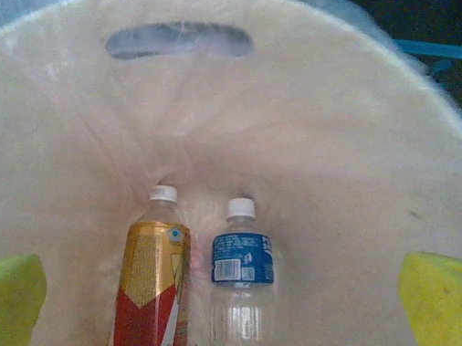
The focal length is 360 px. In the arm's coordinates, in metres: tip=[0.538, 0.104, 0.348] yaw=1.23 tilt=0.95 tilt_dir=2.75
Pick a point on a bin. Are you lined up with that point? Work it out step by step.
Bin: at (333, 143)
Spot straight below the gripper: (202, 312)
Error right in the picture ≈ 0.079 m
Error up in the picture ≈ 0.088 m
Picture right, in the arm's axes = (cos(yaw), sin(yaw)) = (cos(1.23), sin(1.23)) = (0.334, 0.942)
Picture up, in the arm's axes = (-sin(yaw), cos(yaw)) = (-0.942, 0.334)
Move = error right × picture right + error up × picture up = 0.079 × (0.334, 0.942) + 0.088 × (-0.942, 0.334) = (-0.057, 0.104) m
Target = tip + move = (0.538, 0.104) + (-0.057, 0.104) = (0.481, 0.208) m
Distance to move = √((-0.057)² + 0.104²) = 0.119 m
Lined up (within 0.02 m)? 0.119 ≥ 0.02, so no
